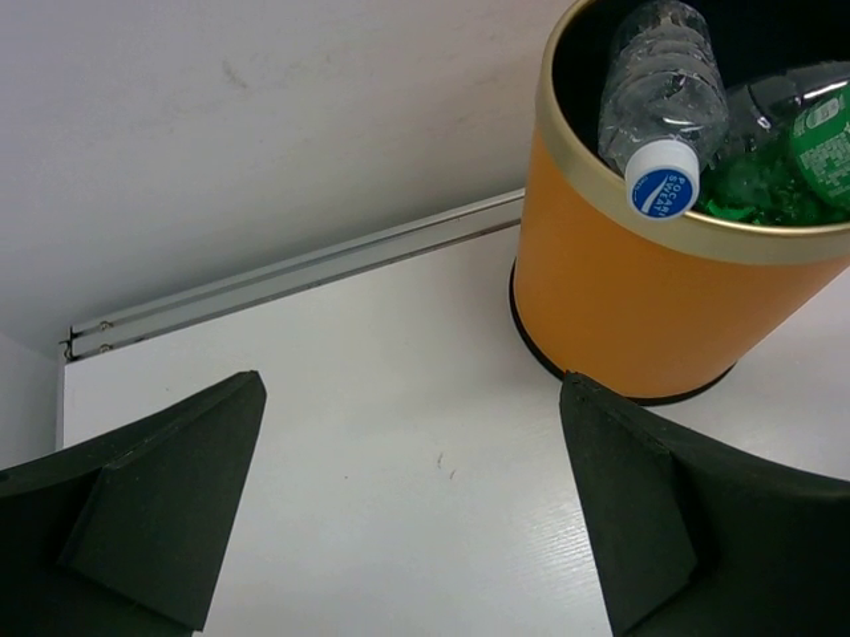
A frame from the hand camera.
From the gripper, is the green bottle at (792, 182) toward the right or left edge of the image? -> right
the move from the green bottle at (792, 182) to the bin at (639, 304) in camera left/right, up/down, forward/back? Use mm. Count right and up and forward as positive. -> [-65, -66, 49]
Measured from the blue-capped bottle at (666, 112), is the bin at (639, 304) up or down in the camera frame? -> down
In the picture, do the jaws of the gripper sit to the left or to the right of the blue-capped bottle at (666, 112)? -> left
